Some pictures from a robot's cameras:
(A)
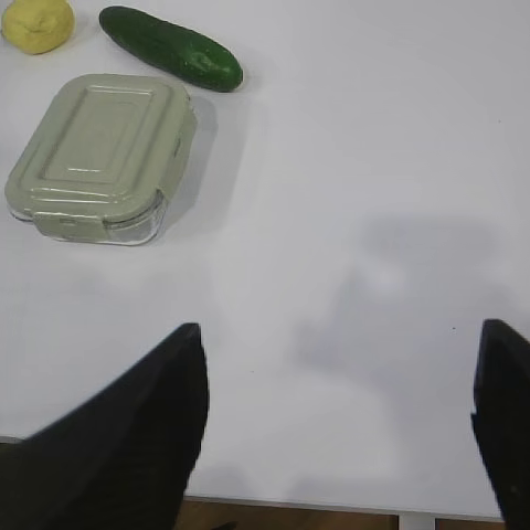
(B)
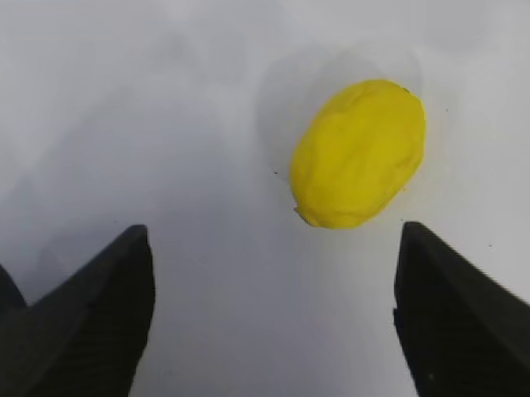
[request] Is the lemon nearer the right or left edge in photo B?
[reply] Right.
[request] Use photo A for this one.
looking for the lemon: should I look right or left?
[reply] Left.
